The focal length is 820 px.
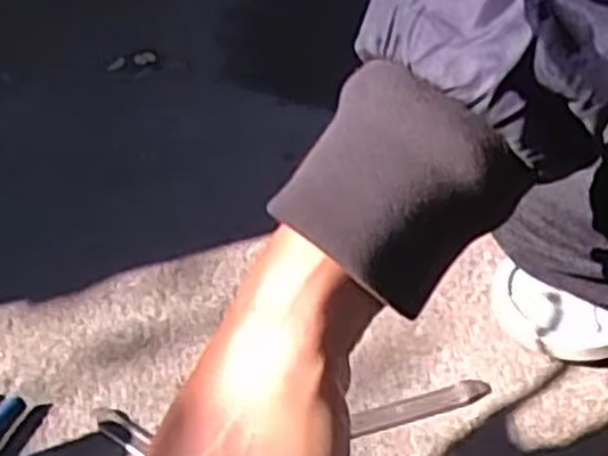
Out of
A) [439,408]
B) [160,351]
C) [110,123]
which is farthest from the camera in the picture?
[110,123]

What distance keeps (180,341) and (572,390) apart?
1.097ft

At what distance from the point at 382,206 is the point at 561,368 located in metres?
0.449

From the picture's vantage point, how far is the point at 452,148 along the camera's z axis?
0.912 ft

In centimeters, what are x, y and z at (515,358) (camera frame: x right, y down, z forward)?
(17.4, 10.7, 68.3)

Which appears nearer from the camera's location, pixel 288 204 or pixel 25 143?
pixel 288 204

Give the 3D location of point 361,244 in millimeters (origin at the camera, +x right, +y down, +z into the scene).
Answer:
(19, 5, 274)

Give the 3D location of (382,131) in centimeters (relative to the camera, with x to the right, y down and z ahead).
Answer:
(2.7, -3.3, 27.8)

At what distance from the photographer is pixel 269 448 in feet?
0.881

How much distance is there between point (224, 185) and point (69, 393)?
0.337m

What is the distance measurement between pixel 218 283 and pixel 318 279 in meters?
0.528

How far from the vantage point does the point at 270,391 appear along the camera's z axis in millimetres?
270

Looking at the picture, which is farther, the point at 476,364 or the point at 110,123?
the point at 110,123

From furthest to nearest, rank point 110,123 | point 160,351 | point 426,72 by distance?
point 110,123 → point 160,351 → point 426,72

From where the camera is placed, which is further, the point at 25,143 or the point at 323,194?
the point at 25,143

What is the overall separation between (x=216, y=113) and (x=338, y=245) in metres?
0.763

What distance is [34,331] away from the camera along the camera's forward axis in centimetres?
76.4

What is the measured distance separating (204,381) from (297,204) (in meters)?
0.067

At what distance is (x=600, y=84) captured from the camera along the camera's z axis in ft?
0.920

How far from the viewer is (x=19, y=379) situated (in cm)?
72.5

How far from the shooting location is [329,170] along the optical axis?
0.925ft

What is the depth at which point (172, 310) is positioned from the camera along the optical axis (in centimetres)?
77.4

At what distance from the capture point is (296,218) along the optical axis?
27.7cm
